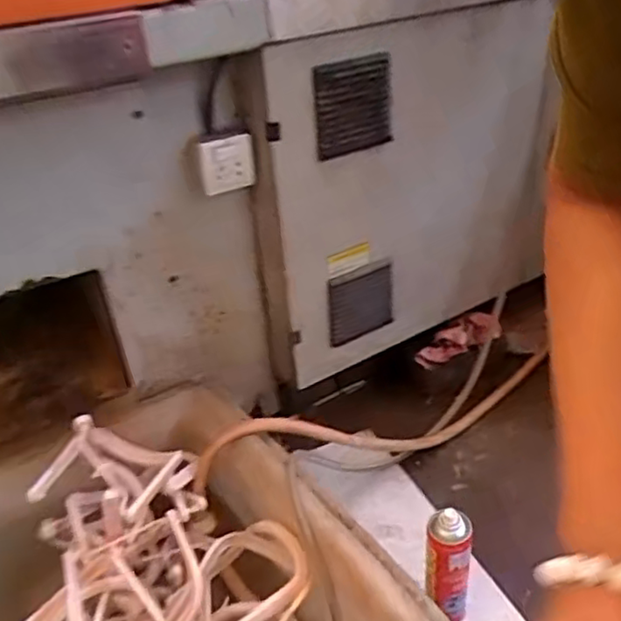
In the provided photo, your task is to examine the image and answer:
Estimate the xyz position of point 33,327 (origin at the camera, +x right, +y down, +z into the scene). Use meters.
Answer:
(-0.503, 0.031, 1.212)

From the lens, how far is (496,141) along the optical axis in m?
1.31

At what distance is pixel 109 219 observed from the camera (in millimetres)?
1255

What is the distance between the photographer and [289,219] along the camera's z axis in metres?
1.20

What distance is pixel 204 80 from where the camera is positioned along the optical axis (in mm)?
1029

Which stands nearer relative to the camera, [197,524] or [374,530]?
[197,524]

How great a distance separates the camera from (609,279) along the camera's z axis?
32.4 cm

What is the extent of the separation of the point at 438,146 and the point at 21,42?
2.455 feet

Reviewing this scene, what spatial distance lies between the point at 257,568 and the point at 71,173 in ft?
2.43

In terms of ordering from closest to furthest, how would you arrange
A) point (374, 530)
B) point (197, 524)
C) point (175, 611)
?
point (175, 611) → point (197, 524) → point (374, 530)

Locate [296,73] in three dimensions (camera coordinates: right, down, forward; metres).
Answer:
(-0.022, -0.389, 1.085)

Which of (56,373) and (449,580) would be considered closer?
(449,580)

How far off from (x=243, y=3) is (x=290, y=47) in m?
0.10

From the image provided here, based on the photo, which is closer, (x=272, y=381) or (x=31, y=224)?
(x=31, y=224)

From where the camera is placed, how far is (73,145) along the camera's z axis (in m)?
1.07

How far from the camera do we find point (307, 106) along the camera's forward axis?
1.10 metres

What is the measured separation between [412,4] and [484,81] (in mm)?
195

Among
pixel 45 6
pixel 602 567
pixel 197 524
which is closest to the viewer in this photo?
pixel 602 567

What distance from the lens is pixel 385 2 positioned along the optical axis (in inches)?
42.74

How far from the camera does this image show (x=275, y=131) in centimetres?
108.6

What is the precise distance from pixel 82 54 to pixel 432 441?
938 millimetres

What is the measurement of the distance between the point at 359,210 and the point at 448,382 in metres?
0.48

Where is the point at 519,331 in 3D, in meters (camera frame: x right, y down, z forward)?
(0.515, 0.051, 1.605)
